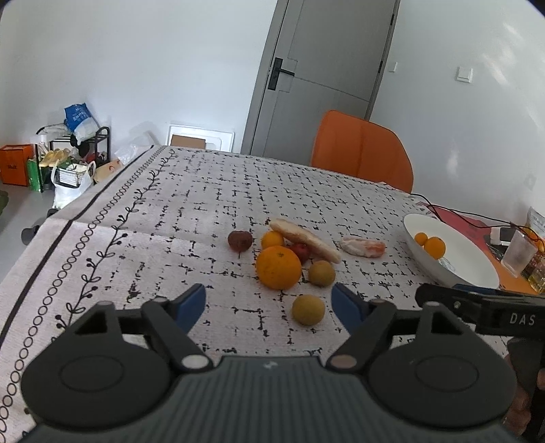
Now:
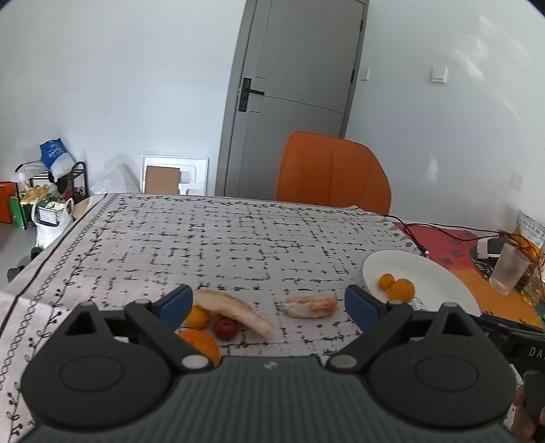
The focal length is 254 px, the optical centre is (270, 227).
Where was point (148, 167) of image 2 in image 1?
[174, 136]
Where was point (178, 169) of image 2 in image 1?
[203, 140]
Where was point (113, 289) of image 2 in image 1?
[182, 217]
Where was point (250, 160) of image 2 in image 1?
[275, 137]
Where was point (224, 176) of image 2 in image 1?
[248, 150]
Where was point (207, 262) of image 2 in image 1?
[268, 203]
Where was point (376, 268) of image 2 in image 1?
[412, 227]
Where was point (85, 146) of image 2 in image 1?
[110, 113]
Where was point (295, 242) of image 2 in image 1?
[340, 199]
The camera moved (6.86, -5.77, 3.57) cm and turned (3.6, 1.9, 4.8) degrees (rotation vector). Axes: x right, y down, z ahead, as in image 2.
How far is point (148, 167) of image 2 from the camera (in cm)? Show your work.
In image 1: (174, 136)
Lens distortion: too large to triangulate
Estimated depth ≈ 153.9 cm
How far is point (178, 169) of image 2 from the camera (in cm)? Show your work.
In image 1: (203, 140)
Lens distortion: too large to triangulate
Estimated depth ≈ 159.5 cm
